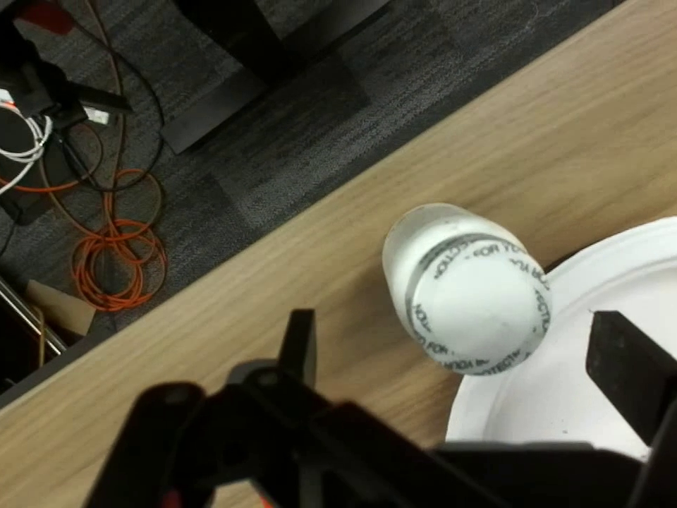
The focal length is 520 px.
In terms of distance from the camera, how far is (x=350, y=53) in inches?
48.26

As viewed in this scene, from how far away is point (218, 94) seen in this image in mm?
1195

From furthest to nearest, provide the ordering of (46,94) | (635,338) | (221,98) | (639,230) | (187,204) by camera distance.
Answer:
(187,204) > (221,98) > (46,94) > (639,230) > (635,338)

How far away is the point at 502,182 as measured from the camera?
218mm

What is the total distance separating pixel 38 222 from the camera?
1329 millimetres

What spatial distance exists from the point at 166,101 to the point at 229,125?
0.16 meters

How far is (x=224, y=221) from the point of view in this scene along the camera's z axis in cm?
131.3

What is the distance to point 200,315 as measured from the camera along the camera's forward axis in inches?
9.14

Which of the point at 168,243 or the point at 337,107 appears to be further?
the point at 168,243

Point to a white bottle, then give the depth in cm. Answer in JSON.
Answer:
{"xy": [477, 310], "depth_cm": 14.2}

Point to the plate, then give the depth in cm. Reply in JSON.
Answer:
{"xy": [553, 409], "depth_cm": 23.4}

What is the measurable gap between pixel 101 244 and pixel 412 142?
4.198ft

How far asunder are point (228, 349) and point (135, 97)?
1.19 meters

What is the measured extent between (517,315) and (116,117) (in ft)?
4.33

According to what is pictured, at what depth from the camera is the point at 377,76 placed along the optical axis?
4.045 feet

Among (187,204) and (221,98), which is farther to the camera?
(187,204)

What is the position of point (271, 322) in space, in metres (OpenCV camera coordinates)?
(-0.030, 0.031, 0.232)

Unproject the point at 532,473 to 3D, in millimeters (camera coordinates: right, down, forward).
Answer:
(34, 38, 88)

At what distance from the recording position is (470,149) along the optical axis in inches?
8.49
